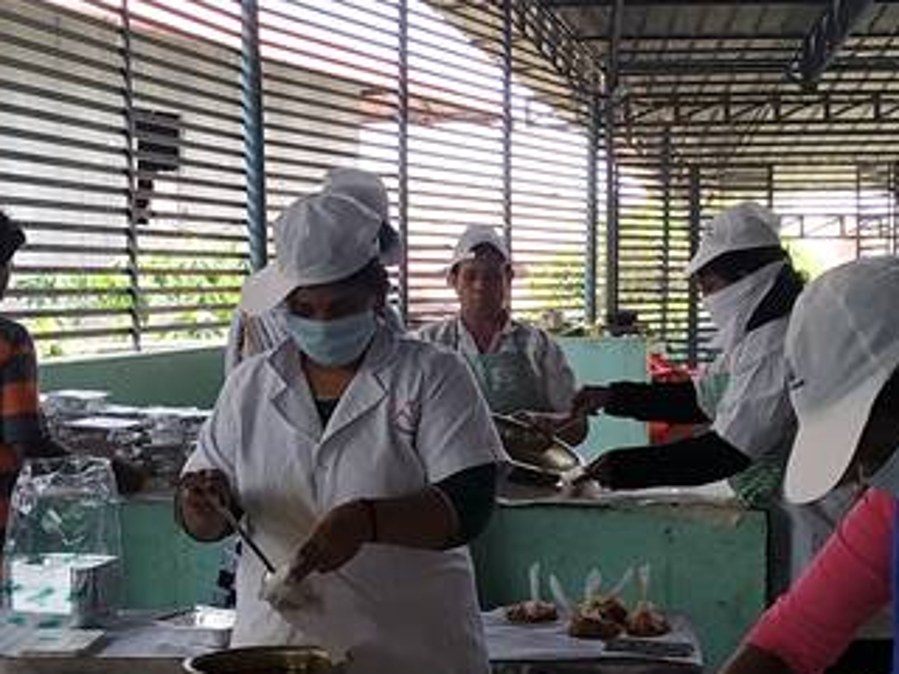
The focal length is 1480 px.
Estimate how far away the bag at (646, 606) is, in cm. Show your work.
Edges: (638, 567), (664, 635)
True size ≈ 13.8 cm
Size in the image = sqrt((664 - 638)^2 + (635 - 567)^2) = 73 px
Depth = focal length * true size / size in the image = 1480 * 13.8 / 73 = 279.8 cm
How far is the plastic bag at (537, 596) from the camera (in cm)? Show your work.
Edges: (537, 561), (537, 625)
True size ≈ 12.5 cm
Size in the image = 625 - 561 = 64 px
Depth = focal length * true size / size in the image = 1480 * 12.5 / 64 = 289.1 cm
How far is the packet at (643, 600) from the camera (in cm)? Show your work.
Edges: (636, 567), (662, 636)
True size ≈ 14.0 cm
Size in the image = sqrt((662 - 636)^2 + (636 - 567)^2) = 74 px
Depth = focal length * true size / size in the image = 1480 * 14.0 / 74 = 280.0 cm
